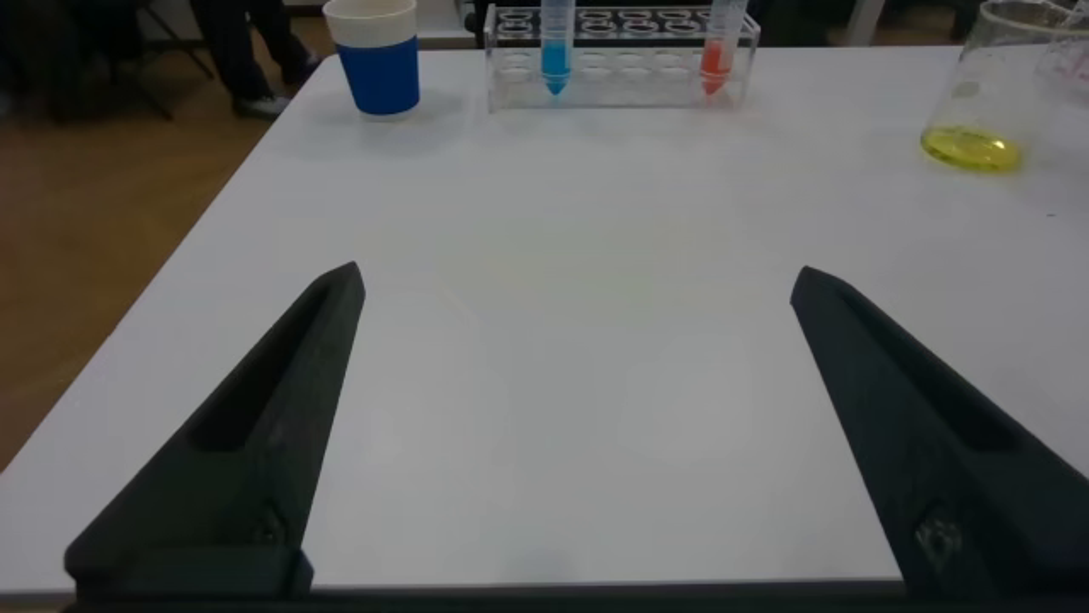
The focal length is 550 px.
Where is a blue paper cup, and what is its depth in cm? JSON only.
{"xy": [371, 24], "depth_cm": 43.4}
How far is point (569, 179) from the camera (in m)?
0.425
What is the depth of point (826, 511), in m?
0.232
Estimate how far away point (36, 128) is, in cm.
207.9
